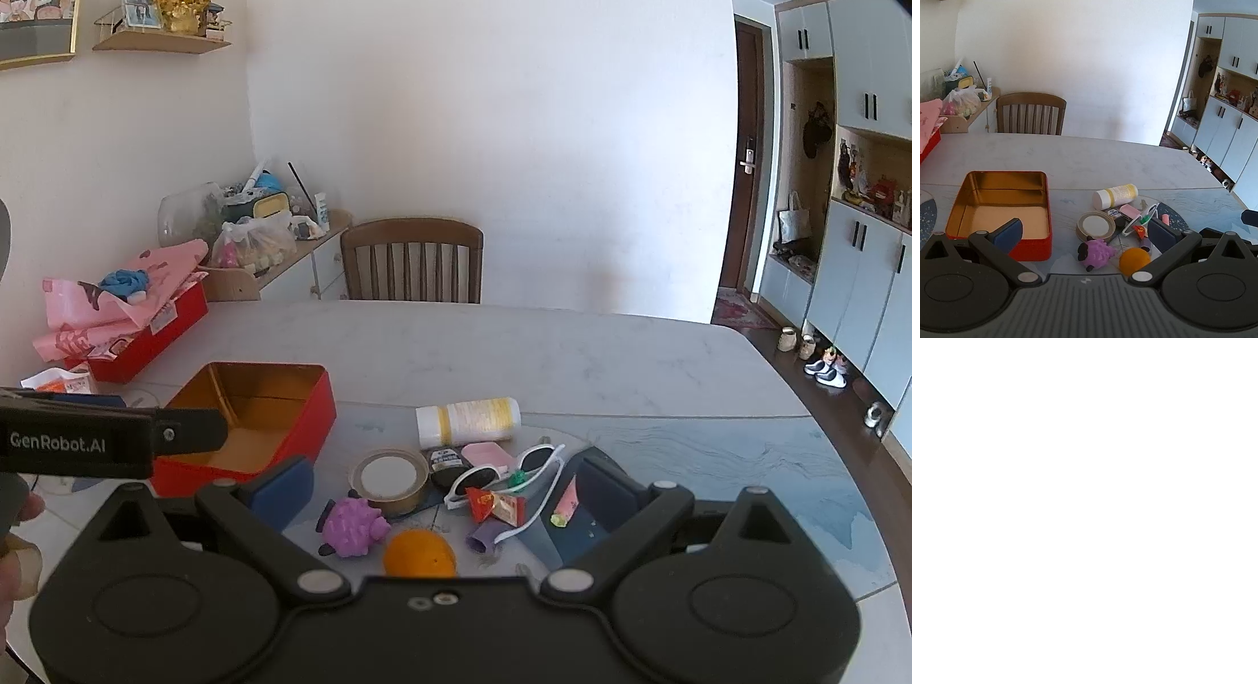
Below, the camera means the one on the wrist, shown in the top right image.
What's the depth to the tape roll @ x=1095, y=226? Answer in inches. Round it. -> 15 inches
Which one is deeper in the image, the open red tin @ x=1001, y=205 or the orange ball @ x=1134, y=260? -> the open red tin
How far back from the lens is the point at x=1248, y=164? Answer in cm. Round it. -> 166 centimeters
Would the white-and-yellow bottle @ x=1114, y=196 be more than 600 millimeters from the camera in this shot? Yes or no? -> no
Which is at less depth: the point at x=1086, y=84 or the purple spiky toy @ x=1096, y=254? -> the purple spiky toy @ x=1096, y=254
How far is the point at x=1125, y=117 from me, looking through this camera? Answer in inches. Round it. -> 55 inches
